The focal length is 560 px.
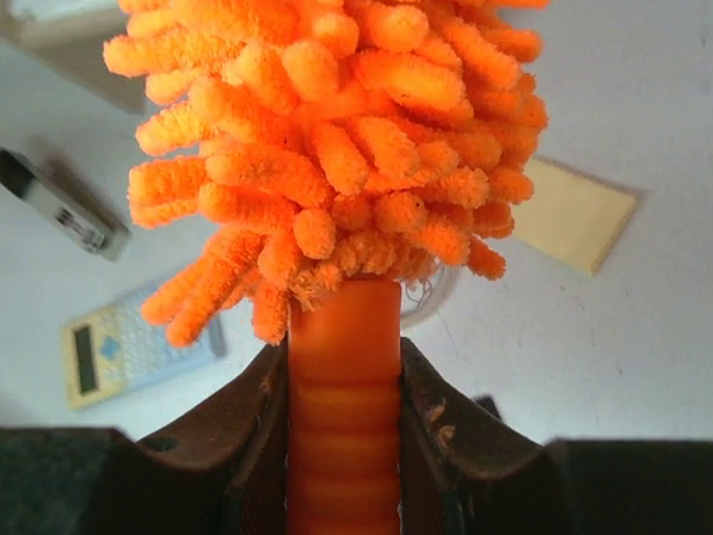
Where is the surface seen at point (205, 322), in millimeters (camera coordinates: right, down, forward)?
(-28, 10, 103)

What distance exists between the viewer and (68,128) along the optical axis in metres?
0.56

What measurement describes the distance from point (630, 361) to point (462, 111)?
0.870 ft

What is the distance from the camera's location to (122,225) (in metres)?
0.50

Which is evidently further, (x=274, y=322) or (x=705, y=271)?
(x=705, y=271)

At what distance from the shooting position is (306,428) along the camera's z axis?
109 millimetres

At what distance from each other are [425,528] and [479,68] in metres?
0.08

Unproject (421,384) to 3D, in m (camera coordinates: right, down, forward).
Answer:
(0.012, 0.022, 0.105)

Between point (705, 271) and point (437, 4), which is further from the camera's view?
point (705, 271)

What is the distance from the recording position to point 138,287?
0.48 metres

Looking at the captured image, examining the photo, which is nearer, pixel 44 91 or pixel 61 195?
pixel 61 195

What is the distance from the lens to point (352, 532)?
0.345ft

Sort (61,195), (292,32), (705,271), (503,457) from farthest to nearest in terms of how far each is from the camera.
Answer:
(61,195) > (705,271) > (292,32) > (503,457)

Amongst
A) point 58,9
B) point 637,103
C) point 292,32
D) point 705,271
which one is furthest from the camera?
point 58,9

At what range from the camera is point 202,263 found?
10.4 cm

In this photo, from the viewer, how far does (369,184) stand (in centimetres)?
10.2

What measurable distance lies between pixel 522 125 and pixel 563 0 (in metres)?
0.31

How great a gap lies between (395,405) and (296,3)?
7.8cm

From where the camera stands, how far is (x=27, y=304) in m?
0.54

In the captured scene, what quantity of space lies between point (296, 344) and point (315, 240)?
2.6cm

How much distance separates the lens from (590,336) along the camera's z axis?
1.072 ft

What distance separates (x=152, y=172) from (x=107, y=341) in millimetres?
410

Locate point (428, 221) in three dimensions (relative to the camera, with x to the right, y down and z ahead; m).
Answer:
(0.014, -0.009, 0.107)
